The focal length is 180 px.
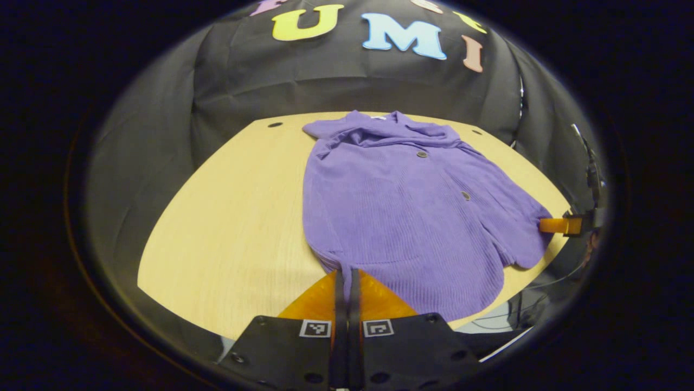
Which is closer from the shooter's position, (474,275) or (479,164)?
(474,275)

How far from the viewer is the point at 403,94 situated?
2.060ft

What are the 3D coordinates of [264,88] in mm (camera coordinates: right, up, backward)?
(-407, 625, -615)

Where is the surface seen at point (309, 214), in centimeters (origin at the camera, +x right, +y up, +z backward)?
(-4.9, -2.2, -22.4)

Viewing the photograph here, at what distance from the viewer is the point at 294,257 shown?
19.0 centimetres

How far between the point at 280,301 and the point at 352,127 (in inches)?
15.82

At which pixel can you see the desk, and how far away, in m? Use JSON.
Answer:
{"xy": [227, 217], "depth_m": 0.238}

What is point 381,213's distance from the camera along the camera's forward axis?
0.233m

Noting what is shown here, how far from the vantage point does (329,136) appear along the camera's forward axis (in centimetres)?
39.4

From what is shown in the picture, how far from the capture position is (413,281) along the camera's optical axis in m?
0.152

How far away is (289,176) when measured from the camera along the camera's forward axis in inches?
12.56

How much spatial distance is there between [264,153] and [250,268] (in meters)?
0.341

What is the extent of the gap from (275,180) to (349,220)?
18.1 centimetres

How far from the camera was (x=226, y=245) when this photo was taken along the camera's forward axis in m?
0.198

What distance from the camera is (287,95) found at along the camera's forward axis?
659 mm

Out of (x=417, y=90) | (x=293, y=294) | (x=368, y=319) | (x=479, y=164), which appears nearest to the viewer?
(x=368, y=319)

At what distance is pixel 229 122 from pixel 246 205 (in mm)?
854

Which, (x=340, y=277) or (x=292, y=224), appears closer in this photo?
(x=340, y=277)

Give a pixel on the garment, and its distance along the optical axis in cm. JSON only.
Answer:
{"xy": [412, 212], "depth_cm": 23.0}
